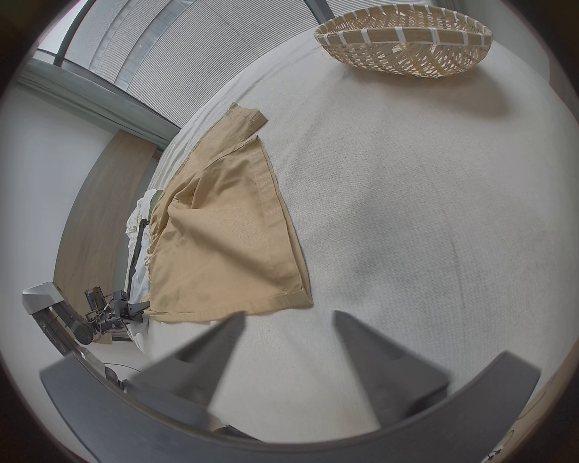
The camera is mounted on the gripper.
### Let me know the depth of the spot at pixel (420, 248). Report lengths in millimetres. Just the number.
83

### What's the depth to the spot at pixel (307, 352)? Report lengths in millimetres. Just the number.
105

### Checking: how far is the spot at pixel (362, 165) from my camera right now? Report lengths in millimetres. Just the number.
121

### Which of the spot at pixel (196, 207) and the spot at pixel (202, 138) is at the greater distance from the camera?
spot at pixel (202, 138)

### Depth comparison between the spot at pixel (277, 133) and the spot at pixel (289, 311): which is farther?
spot at pixel (277, 133)

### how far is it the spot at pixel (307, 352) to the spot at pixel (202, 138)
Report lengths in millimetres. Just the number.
559

